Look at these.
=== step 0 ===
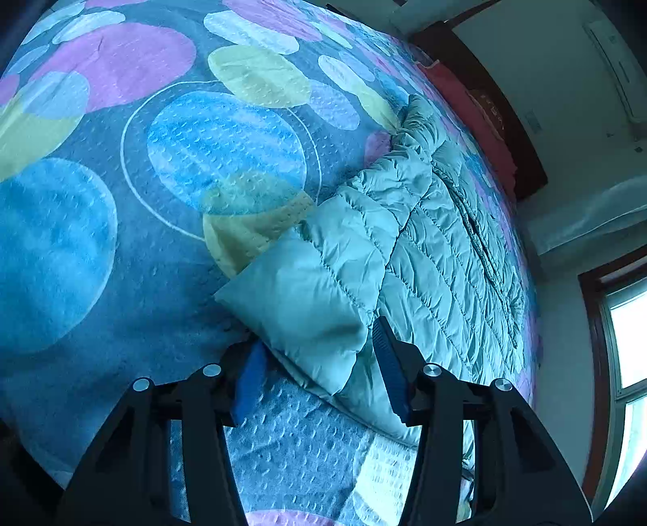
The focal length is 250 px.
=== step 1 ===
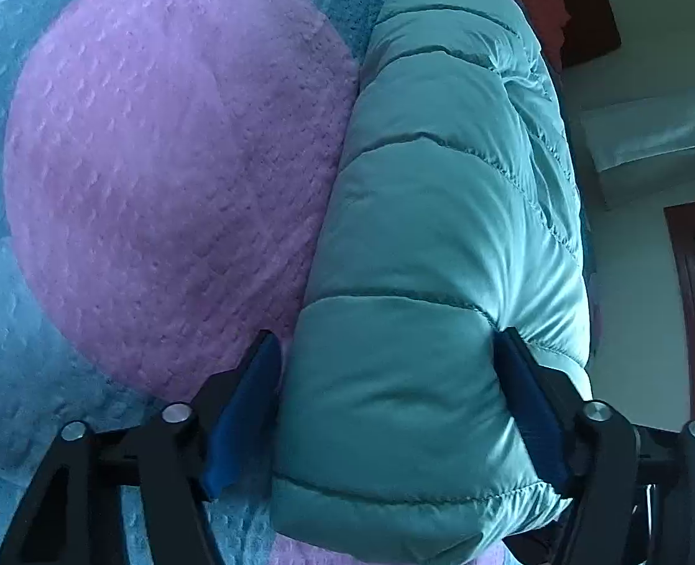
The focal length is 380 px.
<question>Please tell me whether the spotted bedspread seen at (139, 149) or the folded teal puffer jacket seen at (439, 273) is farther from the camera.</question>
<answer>the folded teal puffer jacket</answer>
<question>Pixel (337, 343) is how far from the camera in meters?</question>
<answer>0.107 meters</answer>
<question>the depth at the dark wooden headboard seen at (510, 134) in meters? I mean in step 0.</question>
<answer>1.240 meters</answer>
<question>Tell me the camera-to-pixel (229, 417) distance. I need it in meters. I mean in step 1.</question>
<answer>0.082 meters</answer>
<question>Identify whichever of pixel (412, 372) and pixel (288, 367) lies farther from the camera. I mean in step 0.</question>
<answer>pixel (288, 367)</answer>
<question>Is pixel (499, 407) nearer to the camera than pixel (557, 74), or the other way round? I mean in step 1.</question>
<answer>pixel (499, 407)</answer>
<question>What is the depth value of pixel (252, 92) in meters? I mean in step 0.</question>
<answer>0.162 meters</answer>
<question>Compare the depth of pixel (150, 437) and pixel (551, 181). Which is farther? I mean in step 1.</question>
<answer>pixel (551, 181)</answer>
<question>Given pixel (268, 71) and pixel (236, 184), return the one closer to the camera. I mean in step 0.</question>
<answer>pixel (236, 184)</answer>
